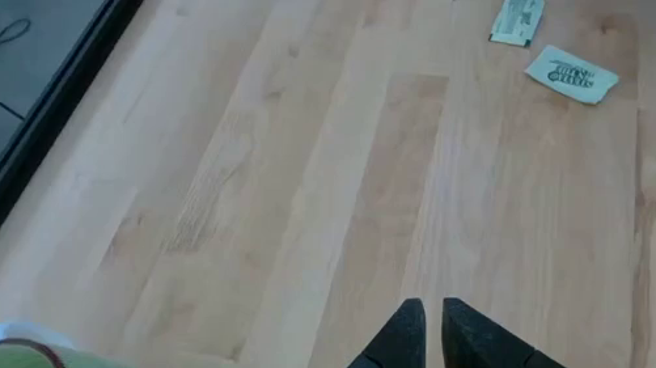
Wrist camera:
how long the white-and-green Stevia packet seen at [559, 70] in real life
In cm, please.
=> 6 cm
